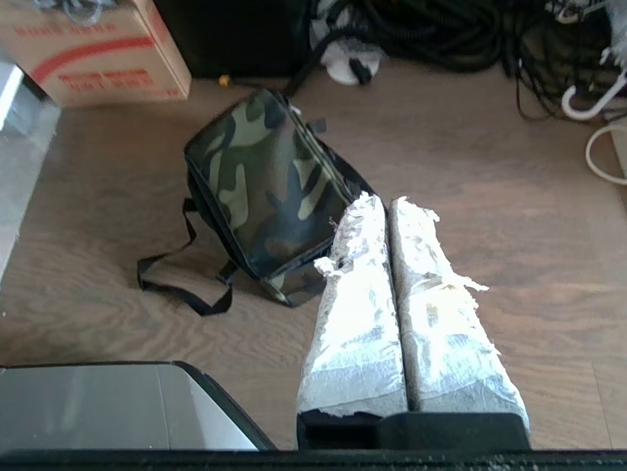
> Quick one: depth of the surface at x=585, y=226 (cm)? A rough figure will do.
Approximately 72cm.
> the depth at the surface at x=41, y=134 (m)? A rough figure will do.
Approximately 1.01m.
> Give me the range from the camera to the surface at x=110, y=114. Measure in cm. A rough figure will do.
Approximately 100cm.
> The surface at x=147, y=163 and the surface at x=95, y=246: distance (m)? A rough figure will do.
Approximately 0.20m.
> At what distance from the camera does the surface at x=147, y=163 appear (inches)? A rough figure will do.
Approximately 36in.
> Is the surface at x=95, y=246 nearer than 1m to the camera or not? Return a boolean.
True
